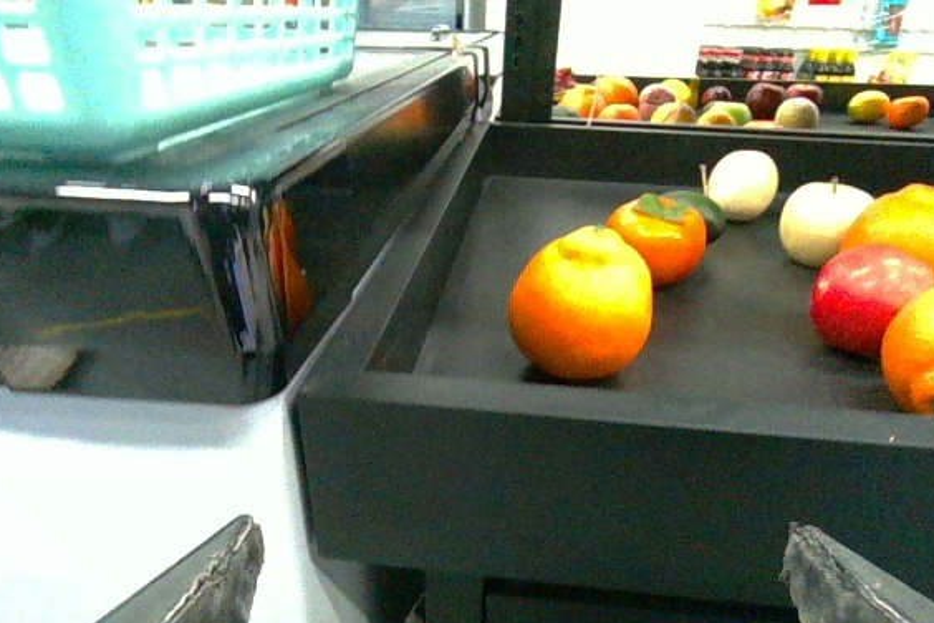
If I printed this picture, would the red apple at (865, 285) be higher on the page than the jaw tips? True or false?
True.
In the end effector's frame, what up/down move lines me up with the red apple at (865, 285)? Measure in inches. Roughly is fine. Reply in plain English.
The up/down move of the end effector in its own frame that lines it up with the red apple at (865, 285) is 3 inches down.
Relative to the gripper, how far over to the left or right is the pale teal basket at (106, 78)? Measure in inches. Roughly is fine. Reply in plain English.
The sideways correction needed to align the end effector with the pale teal basket at (106, 78) is 5 inches to the left.
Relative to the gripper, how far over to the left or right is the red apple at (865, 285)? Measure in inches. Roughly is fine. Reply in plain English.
The sideways correction needed to align the end effector with the red apple at (865, 285) is 10 inches to the right.
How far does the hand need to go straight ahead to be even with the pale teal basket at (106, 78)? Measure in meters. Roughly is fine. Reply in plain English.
Along the gripper's pointing direction, the pale teal basket at (106, 78) lies ahead of the fingertips by 0.14 meters.
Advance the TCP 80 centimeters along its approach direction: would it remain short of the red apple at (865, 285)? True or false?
False.
